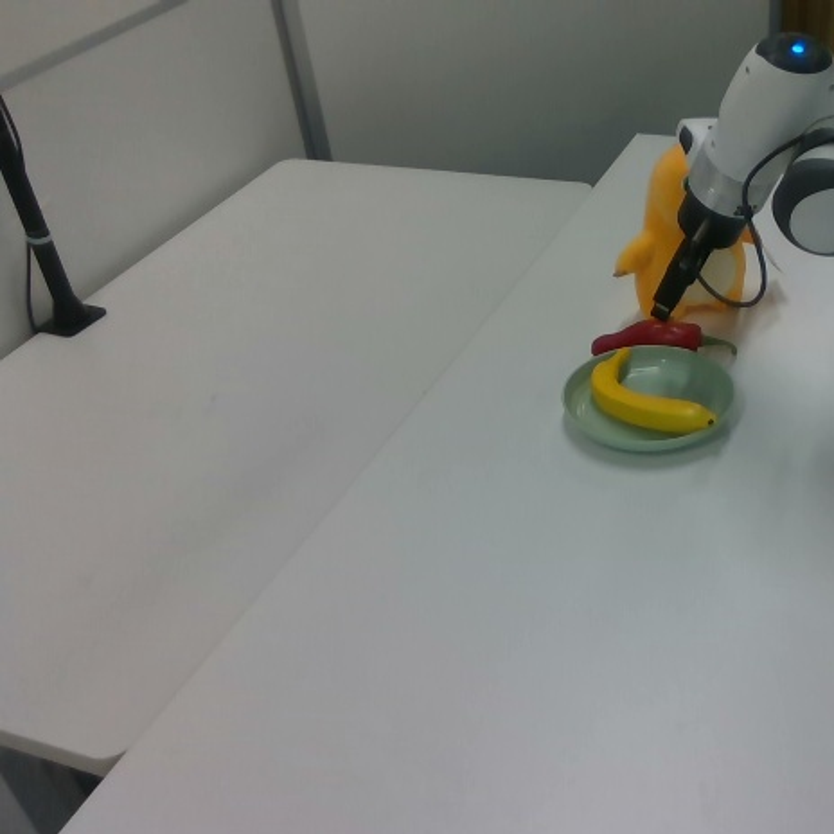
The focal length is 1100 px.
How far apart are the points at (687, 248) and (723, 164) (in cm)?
12.3
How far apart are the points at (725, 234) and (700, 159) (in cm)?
8.9
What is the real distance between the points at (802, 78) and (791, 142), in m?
0.075
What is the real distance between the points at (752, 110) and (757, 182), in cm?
8.4
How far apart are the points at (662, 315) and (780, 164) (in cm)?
23.2
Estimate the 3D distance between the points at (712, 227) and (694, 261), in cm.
5.0
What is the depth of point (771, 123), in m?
1.042
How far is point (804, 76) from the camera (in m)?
1.008
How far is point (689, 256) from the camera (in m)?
1.196
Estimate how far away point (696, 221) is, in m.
1.168
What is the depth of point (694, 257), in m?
1.197
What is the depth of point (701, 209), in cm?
115.4
